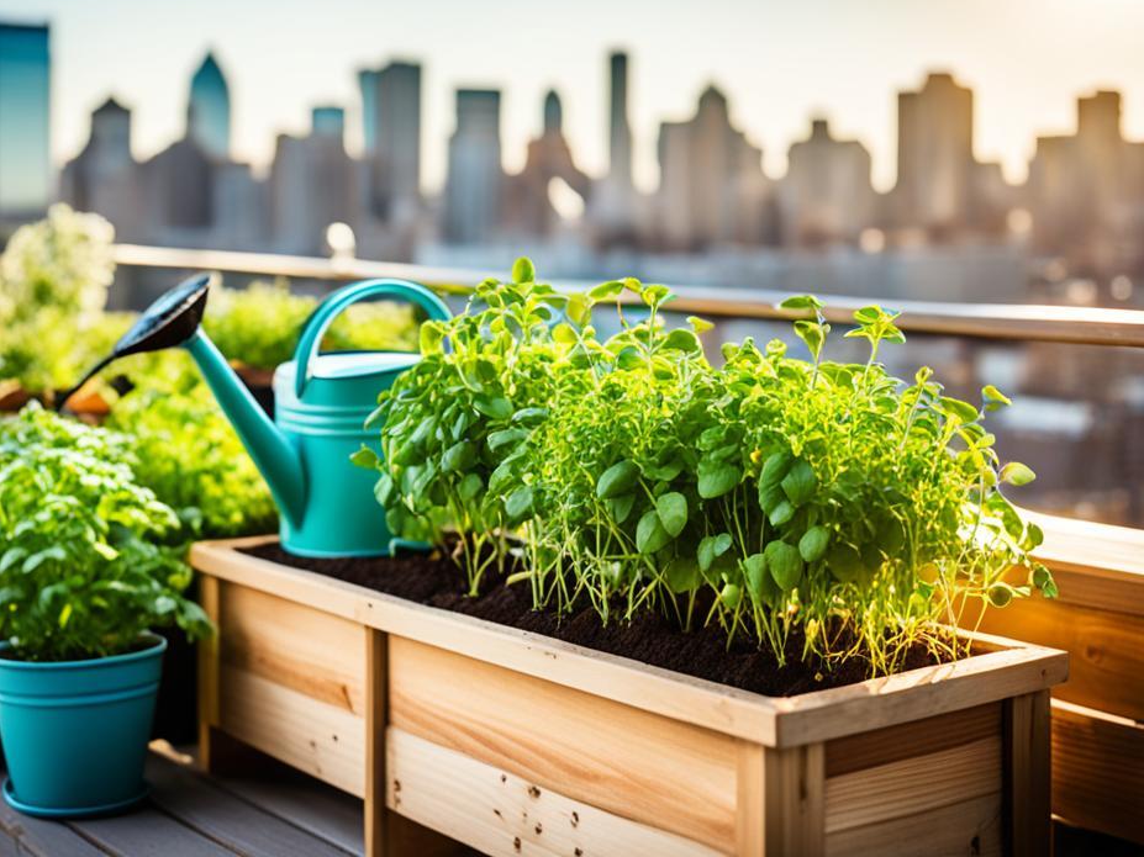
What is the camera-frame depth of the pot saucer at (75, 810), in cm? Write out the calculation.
Edge pixels: (1, 794), (145, 800)
True size parallel to the image plane: about 22.3 cm
Size in the image = sqrt((145 - 1)^2 + (800 - 794)^2) = 144 px
Focal length: about 1450 px
Depth = focal length * true size / size in the image = 1450 * 22.3 / 144 = 224.5 cm
